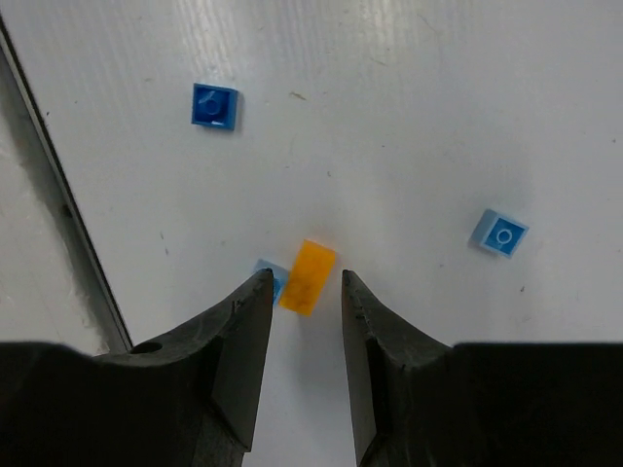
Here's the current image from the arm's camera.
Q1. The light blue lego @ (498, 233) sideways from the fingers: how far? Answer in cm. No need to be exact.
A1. Probably 8 cm right.

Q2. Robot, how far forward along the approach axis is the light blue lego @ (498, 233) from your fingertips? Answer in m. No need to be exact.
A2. Roughly 0.02 m ahead of the tips.

